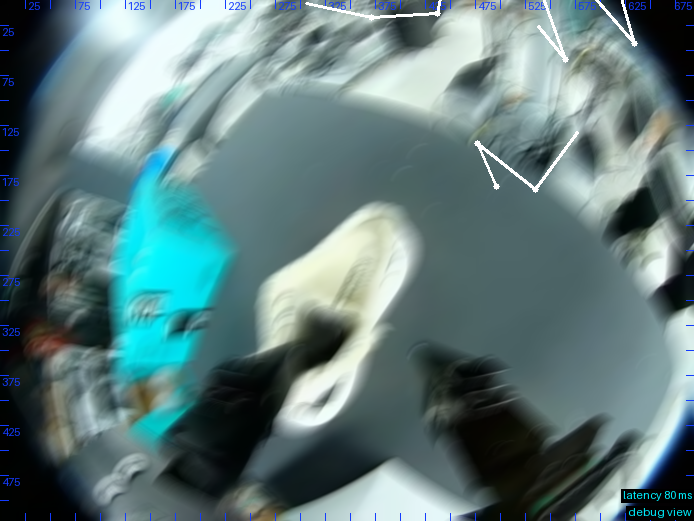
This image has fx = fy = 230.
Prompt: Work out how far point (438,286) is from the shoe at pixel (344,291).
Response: 9.9 cm

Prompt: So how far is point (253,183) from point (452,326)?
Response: 39.9 cm

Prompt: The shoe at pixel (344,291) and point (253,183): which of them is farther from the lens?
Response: Point (253,183)

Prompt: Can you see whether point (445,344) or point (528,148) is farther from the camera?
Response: Point (528,148)

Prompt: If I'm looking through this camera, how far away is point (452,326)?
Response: 21.1 cm

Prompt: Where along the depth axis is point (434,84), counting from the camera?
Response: 114.3 cm

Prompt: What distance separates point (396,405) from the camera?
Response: 21.3 cm

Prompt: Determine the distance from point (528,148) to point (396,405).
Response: 110.1 cm

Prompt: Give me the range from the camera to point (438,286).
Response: 22.5 cm

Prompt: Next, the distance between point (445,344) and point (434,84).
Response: 170.1 cm

